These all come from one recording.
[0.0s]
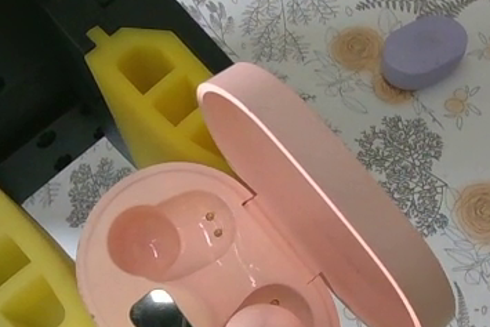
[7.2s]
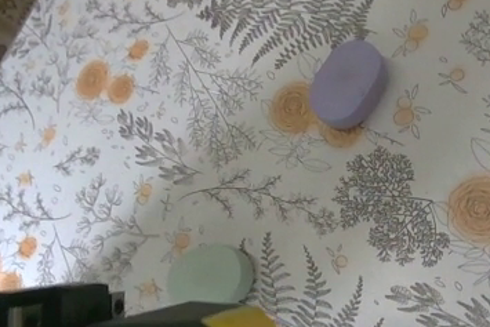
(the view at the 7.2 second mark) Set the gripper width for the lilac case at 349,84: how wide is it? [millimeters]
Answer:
46
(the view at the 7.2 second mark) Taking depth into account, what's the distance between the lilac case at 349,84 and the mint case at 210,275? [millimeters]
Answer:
155
